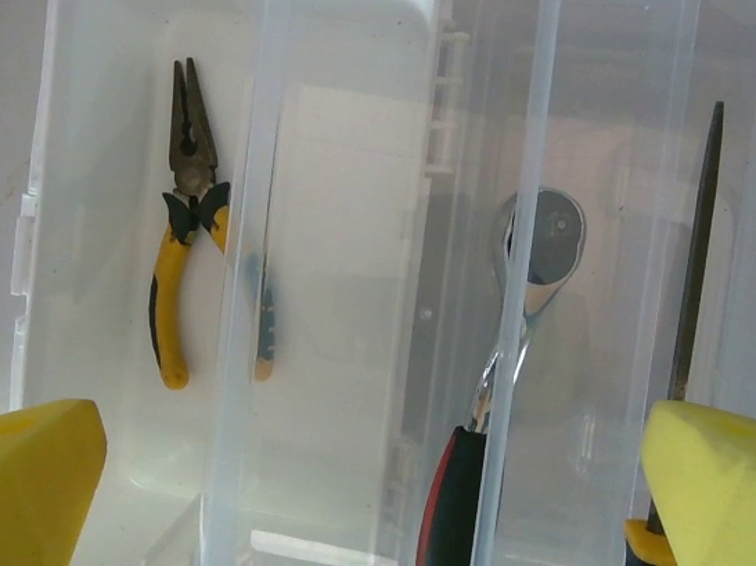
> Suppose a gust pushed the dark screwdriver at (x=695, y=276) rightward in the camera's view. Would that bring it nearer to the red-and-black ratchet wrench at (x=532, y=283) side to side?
No
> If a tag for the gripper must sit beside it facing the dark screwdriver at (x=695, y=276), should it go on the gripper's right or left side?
Right
